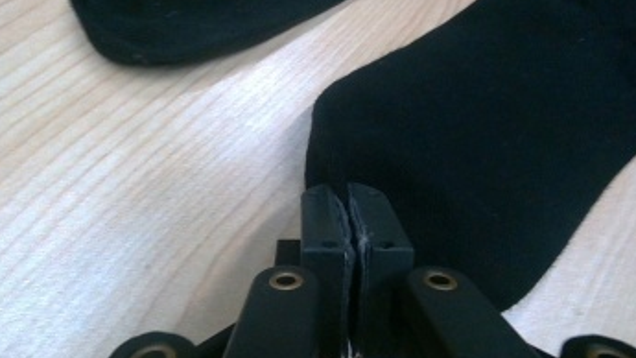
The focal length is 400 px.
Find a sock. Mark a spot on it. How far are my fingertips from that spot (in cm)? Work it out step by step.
Where the fingertips would meet: at (336, 231), depth ≈ 11.4 cm
Sock: at (491, 124), depth ≈ 12.4 cm
Forward = object depth - fingertip depth = 12.4 - 11.4 = 1.0 cm
Right of the fingertips ≈ 4.9 cm
Down from the fingertips ≈ -3.3 cm
Distance = sqrt(forward^2 + right^2 + down^2) = sqrt(1.0^2 + 4.9^2 + (-3.3)^2) = 6.0 cm
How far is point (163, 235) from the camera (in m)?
0.11
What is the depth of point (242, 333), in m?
0.06
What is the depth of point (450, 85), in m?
0.13
